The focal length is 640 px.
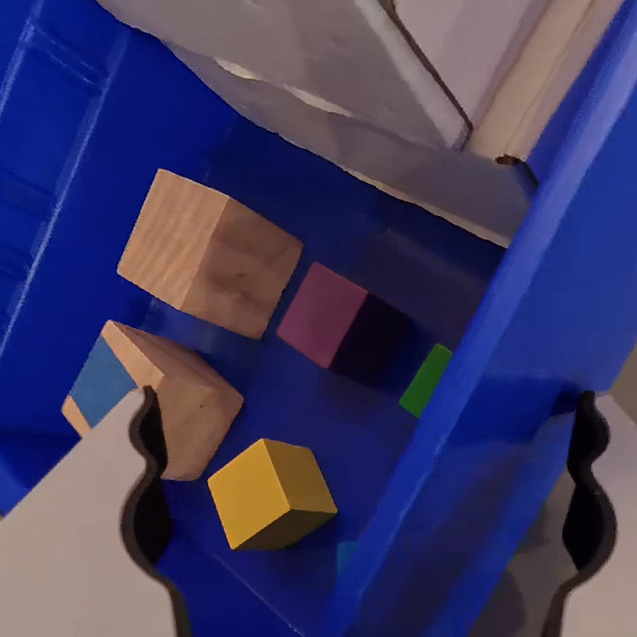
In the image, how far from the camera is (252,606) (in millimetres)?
200

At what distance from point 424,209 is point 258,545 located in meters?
0.118

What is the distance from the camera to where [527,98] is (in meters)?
0.123

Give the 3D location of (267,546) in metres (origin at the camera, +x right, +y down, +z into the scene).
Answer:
(-0.016, 0.076, 0.197)

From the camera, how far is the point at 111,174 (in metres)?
0.257

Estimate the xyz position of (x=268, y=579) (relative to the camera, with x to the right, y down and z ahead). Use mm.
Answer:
(-17, 91, 204)

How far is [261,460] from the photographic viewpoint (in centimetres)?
18.9

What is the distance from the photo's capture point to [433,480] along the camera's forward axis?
99 millimetres

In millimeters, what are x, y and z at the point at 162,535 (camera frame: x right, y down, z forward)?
(-26, 38, 104)

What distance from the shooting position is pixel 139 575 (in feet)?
0.261

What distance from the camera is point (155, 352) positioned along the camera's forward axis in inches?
8.92

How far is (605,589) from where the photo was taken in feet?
0.242

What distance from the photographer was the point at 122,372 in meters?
0.222
